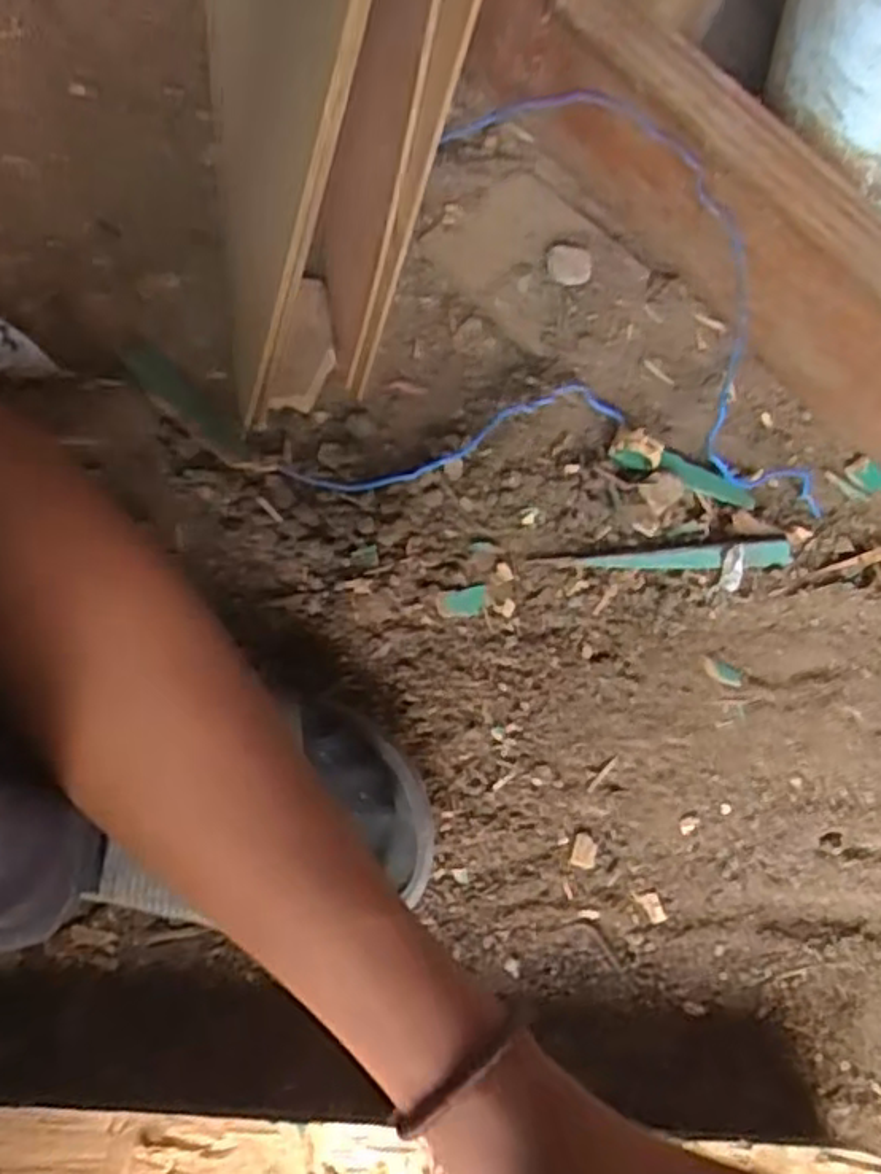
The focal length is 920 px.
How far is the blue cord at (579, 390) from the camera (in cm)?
52.0
